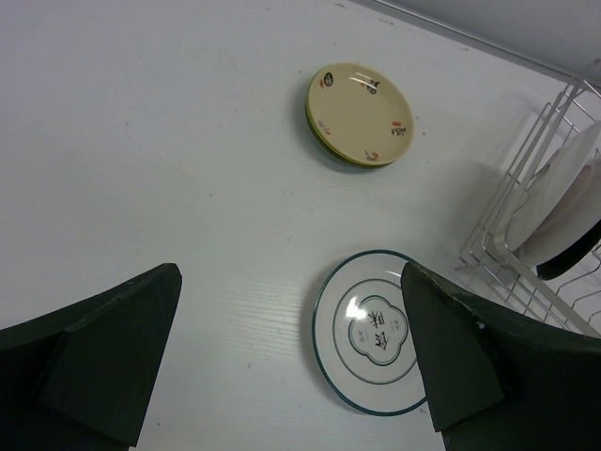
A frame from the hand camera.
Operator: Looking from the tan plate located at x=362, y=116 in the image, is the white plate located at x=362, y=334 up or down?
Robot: Down.
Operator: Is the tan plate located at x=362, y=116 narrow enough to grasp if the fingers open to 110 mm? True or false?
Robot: False.
